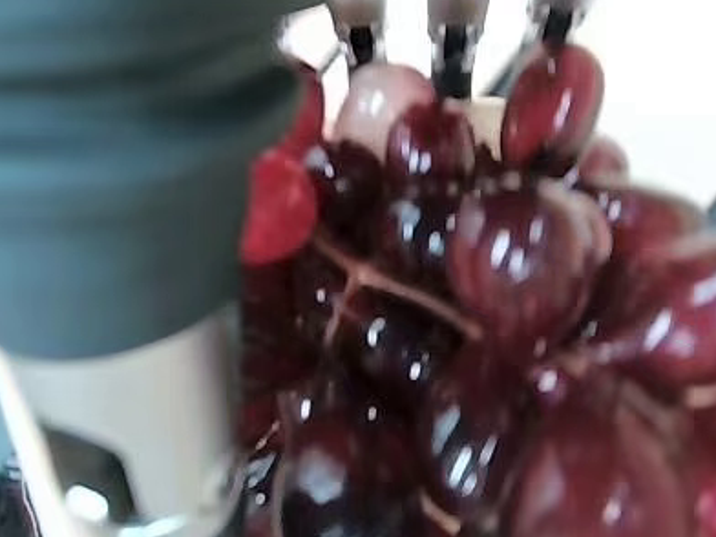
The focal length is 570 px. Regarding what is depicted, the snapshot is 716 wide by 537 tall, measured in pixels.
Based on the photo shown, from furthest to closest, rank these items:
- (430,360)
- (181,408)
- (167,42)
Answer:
(430,360) > (181,408) > (167,42)

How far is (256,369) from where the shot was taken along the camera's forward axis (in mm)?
112

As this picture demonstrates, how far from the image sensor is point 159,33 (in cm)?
4.5

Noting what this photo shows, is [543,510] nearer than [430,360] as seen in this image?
Yes

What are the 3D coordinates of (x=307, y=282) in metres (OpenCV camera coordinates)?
(-0.010, 0.003, 0.118)

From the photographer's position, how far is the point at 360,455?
0.092 m

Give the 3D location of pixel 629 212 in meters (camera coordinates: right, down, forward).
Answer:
(0.050, -0.010, 0.105)

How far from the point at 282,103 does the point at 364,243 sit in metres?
0.062

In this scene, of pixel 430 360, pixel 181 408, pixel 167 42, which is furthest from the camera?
pixel 430 360

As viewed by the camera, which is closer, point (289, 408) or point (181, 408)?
point (181, 408)

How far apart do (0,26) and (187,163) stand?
1.7 cm

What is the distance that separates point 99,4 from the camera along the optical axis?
1.63 inches

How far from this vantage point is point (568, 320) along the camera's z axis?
89mm

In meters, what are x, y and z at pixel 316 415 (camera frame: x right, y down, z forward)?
(-0.007, 0.025, 0.100)

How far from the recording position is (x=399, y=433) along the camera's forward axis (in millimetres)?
97

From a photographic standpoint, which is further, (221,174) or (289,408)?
(289,408)

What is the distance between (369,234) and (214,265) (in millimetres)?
57

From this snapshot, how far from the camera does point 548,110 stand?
118mm

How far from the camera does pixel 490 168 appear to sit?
12.5cm

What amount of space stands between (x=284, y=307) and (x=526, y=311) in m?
0.050

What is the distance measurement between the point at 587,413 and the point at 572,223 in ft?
0.092

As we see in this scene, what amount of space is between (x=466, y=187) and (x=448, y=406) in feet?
0.150

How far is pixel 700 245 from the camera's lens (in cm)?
8.9
